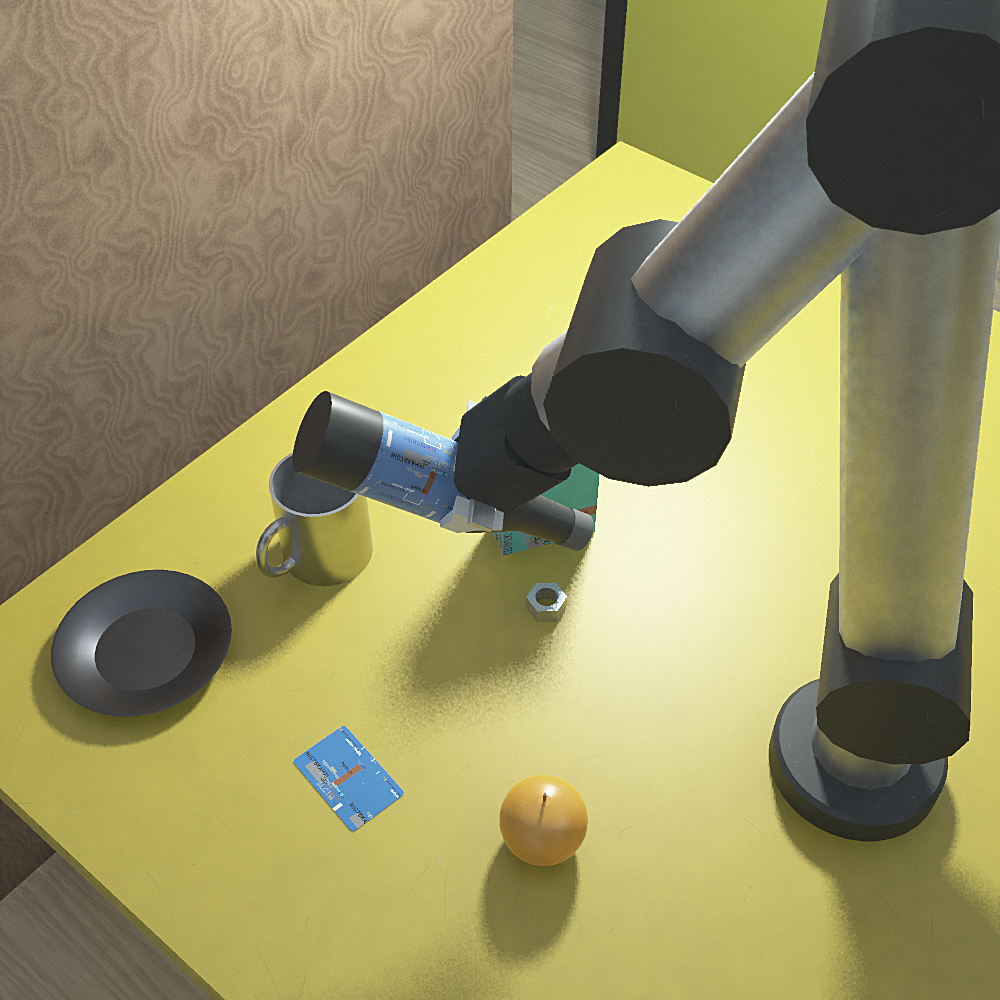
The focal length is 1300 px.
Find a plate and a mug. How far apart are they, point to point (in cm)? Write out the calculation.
Plate: at (141, 643), depth ≈ 116.7 cm
Mug: at (315, 537), depth ≈ 116.0 cm
Gap across the image ≈ 18.4 cm
Depth gap = 116.7 - 116.0 = 0.7 cm
Straight-line distance = √(gap across the image² + depth gap²) = √(18.4² + 0.7²) = 18.4 cm
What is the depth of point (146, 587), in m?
1.20
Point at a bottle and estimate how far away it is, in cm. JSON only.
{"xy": [409, 469], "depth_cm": 90.1}
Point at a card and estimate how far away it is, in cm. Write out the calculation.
Pixel: (348, 778)
Edges: (324, 797), (372, 757)
Size in the image = √((372 - 324)² + (797 - 757)²) = 62 px
Actual size ≈ 5.2 cm
Depth = focal length × actual size / size in the image = 1300 × 5.2 / 62 = 109.0 cm
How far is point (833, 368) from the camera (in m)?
1.41
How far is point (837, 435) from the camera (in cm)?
134.2
